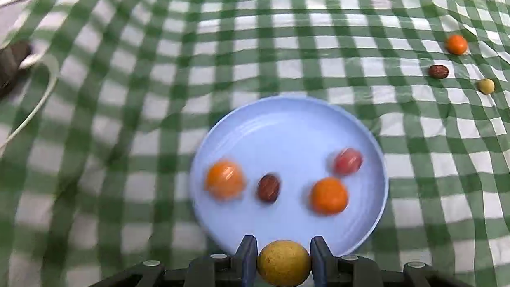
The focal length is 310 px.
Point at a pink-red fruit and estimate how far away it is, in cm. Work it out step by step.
Location: (347, 161)
Edges: (332, 169), (361, 155)
Apparent size = √((361 − 332)² + (169 − 155)²) = 32 px
Actual size ≈ 3.4 cm
Depth = focal length × actual size / apparent size = 310 × 3.4 / 32 = 32.9 cm
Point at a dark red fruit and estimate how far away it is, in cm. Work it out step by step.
Location: (269, 187)
Edges: (265, 203), (271, 174)
Apparent size = √((271 − 265)² + (203 − 174)²) = 30 px
Actual size ≈ 2.9 cm
Depth = focal length × actual size / apparent size = 310 × 2.9 / 30 = 30.0 cm
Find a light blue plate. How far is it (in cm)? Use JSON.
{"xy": [290, 125], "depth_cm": 35.0}
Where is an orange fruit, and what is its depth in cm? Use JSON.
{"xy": [456, 44], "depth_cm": 41.8}
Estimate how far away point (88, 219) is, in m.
0.249
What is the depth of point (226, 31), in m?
0.442
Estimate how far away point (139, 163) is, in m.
0.314
